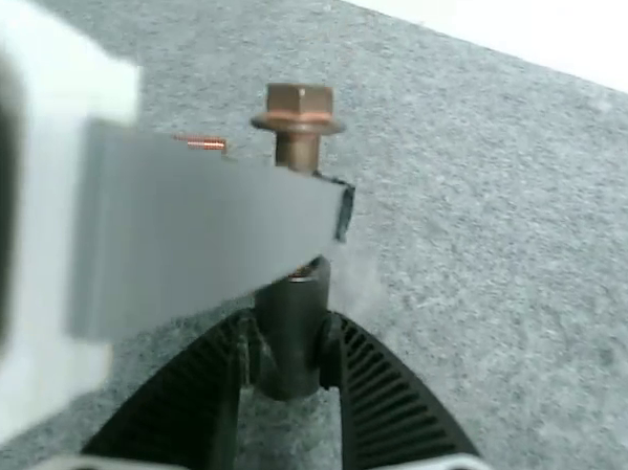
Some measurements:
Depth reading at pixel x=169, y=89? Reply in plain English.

From the lens, pixel x=169, y=89 is about 30.4 cm away.

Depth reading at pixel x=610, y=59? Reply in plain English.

From the lens, pixel x=610, y=59 is about 34.8 cm away.

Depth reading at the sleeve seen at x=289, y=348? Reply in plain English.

From the lens, the sleeve seen at x=289, y=348 is about 11.6 cm away.

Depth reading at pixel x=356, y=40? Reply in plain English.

From the lens, pixel x=356, y=40 is about 37.5 cm away.

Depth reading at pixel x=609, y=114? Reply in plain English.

From the lens, pixel x=609, y=114 is about 32.9 cm away.

